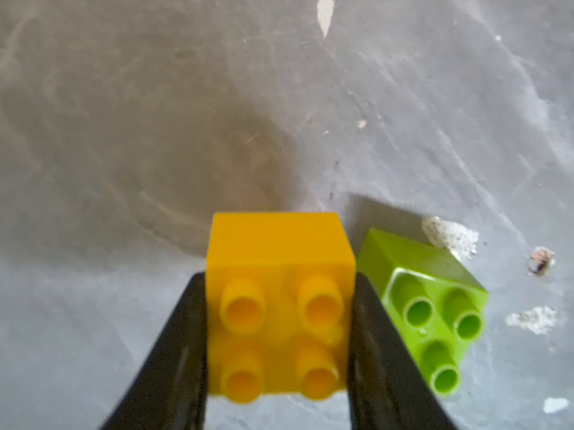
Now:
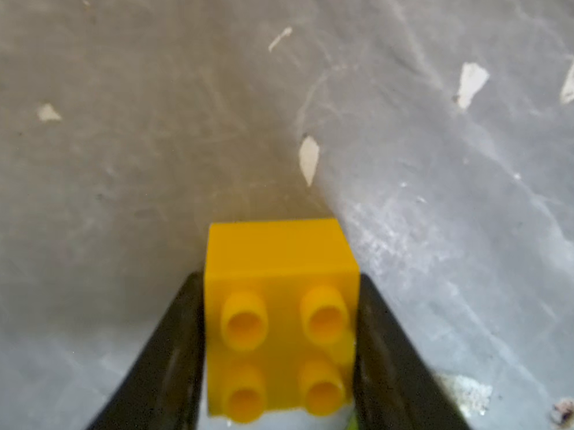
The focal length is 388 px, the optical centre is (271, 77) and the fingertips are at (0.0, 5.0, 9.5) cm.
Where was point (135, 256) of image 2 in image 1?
[175, 94]
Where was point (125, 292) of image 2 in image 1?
[165, 131]
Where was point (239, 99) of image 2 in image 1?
out of view
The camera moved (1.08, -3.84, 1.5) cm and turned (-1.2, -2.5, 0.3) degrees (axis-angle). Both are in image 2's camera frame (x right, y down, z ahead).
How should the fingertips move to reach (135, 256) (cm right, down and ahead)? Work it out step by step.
In image 1: (175, 94)
Lens distortion: small
Without the rotation = (175, 94) rotated by (1.2, 2.5, -0.3) degrees = (193, 86)
Shift in y = 86 - 256 = -170 px
Pixels from centre = 86 - 77 = 9 px
Depth = (focal length × move down - pixels from centre × move ahead) / shift = (388 × (-3.84) - 9 × 1.5) / (-170) = (-1489.92 - 13.5) / (-170) = -1503.42 / (-170) = 8.8 cm
Right of the camera ≈ -3.1 cm
Down from the camera ≈ 3.8 cm
From the fingertips = (right, down, depth) - fingertips = (-3.1, 3.8, 8.8) - (0.0, 5.0, 9.5) = (-3.1, -1.2, -0.7) cm
Between the fingers? maybe
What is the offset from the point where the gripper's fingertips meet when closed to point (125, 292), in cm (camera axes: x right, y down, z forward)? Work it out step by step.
In image 1: (165, 131)
Lens distortion: small
Without the rotation = (165, 131) rotated by (1.2, 2.5, -0.3) degrees = (184, 123)
Shift in y = 123 - 292 = -169 px
Pixels from centre = 123 - 77 = 46 px
Depth = (focal length × move down - pixels from centre × move ahead) / shift = (388 × (-3.84) - 46 × 1.5) / (-169) = (-1489.92 - 69) / (-169) = -1558.92 / (-169) = 9.2 cm
Right of the camera ≈ -3.5 cm
Down from the camera ≈ 4.8 cm
From the fingertips = (right, down, depth) - fingertips = (-3.5, 4.8, 9.2) - (0.0, 5.0, 9.5) = (-3.5, -0.2, -0.3) cm
Between the fingers? maybe
